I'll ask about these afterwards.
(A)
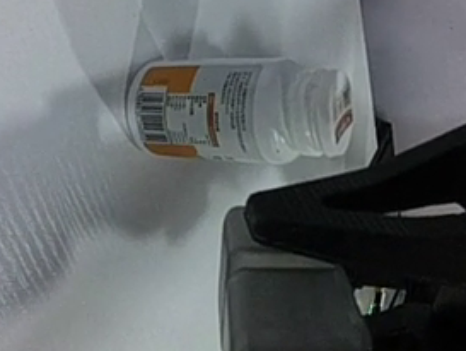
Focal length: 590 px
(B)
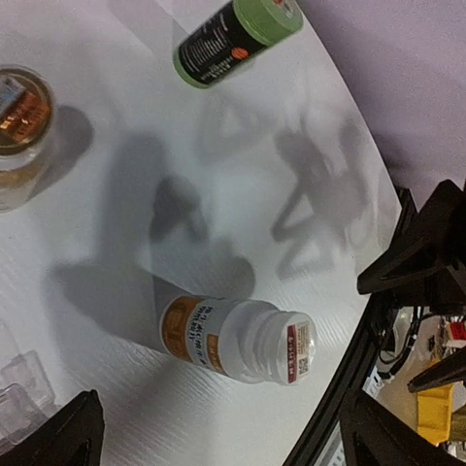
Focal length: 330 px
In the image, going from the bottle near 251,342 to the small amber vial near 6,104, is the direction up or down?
Up.

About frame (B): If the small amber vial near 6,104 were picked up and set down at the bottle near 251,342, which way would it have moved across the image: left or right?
Right.

